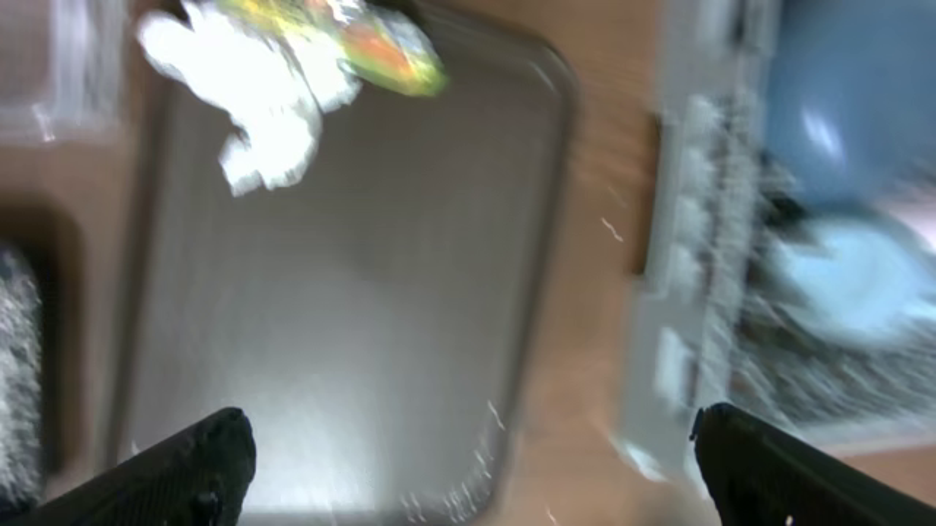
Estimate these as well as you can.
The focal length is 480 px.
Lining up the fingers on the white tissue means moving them 13 cm left and 4 cm up.
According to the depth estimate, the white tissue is 31 cm from the camera.
